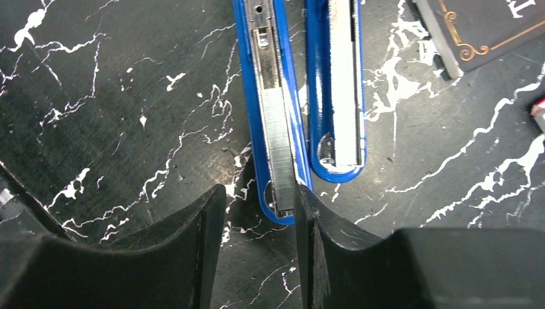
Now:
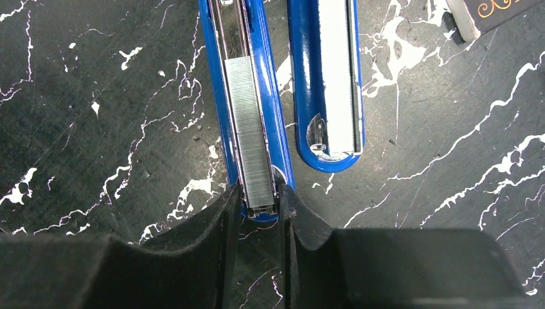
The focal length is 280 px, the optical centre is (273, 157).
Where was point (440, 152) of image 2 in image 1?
[431, 170]
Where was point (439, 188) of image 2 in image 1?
[431, 202]
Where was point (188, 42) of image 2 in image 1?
[223, 71]
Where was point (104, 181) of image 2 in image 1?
[144, 182]
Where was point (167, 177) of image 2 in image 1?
[197, 181]
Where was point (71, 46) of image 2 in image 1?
[128, 71]
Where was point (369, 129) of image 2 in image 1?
[371, 147]
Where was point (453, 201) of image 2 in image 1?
[443, 213]
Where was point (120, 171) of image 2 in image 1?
[158, 174]
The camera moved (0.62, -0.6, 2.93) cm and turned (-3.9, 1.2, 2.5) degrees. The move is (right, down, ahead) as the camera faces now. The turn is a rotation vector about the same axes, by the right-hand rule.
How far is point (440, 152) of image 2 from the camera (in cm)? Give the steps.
In image 1: (431, 170)
Lens distortion: small
With the camera's turn undone = (431, 170) rotated by (3.9, -1.2, -2.5) degrees = (423, 144)
Parallax in x = 423 − 440 = -17 px
Pixels from centre = 423 − 273 = 150 px
Depth = (focal length × move right − pixels from centre × move ahead) ÷ parallax = (280 × 0.62 − 150 × 2.93) ÷ (-17) = (173.6 − 439.5) ÷ (-17) = -265.9 ÷ (-17) = 15.6 cm
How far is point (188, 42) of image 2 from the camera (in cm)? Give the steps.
In image 1: (223, 71)
Lens distortion: small
With the camera's turn undone = (223, 71) rotated by (3.9, -1.2, -2.5) degrees = (211, 52)
Parallax in x = 211 − 188 = 23 px
Pixels from centre = 211 − 273 = -62 px
Depth = (focal length × move right − pixels from centre × move ahead) ÷ parallax = (280 × 0.62 − (-62) × 2.93) ÷ 23 = (173.6 − (-181.66)) ÷ 23 = 355.26 ÷ 23 = 15.4 cm
